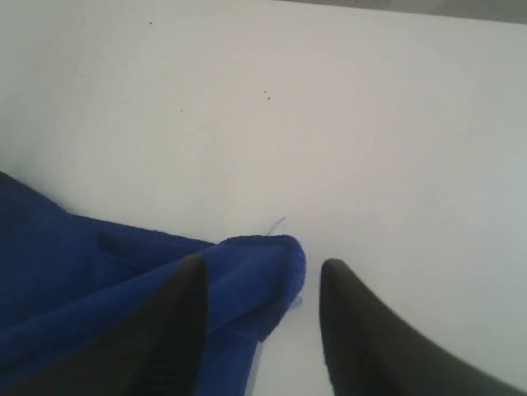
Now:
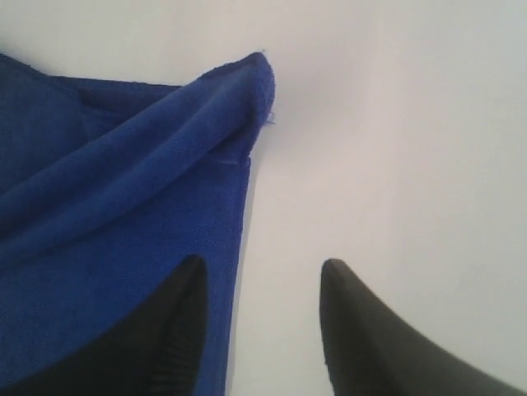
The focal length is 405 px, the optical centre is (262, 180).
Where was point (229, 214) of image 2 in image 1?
[231, 385]
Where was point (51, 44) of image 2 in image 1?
[83, 186]
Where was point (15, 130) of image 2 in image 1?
[23, 264]
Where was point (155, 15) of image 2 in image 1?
[186, 174]
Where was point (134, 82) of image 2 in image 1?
[155, 232]
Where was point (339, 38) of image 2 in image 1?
[354, 217]
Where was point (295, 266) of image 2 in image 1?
out of view
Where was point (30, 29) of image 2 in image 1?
[66, 170]
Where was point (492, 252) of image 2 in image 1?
out of view
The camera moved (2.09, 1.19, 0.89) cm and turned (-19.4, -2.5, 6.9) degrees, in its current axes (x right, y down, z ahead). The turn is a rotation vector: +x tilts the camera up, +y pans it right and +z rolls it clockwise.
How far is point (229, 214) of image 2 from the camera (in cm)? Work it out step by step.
Same point in image 1: (231, 385)
Lens distortion: small
With the camera's turn undone = (231, 385) rotated by (19.4, 2.5, -6.9) degrees = (266, 234)
Shift in x = 266 − 229 = 37 px
Pixels from centre = 266 − 262 = 4 px
Depth = (focal length × move right − pixels from centre × move ahead) ÷ shift = (405 × 2.09 − 4 × 0.89) ÷ 37 = (846.45 − 3.56) ÷ 37 = 842.89 ÷ 37 = 22.8 cm
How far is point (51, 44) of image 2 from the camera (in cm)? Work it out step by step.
Same point in image 1: (83, 186)
Lens distortion: small
With the camera's turn undone = (83, 186) rotated by (19.4, 2.5, -6.9) degrees = (90, 67)
Shift in x = 90 − 51 = 39 px
Pixels from centre = 90 − 262 = -172 px
Depth = (focal length × move right − pixels from centre × move ahead) ÷ shift = (405 × 2.09 − (-172) × 0.89) ÷ 39 = (846.45 − (-153.08)) ÷ 39 = 999.53 ÷ 39 = 25.6 cm
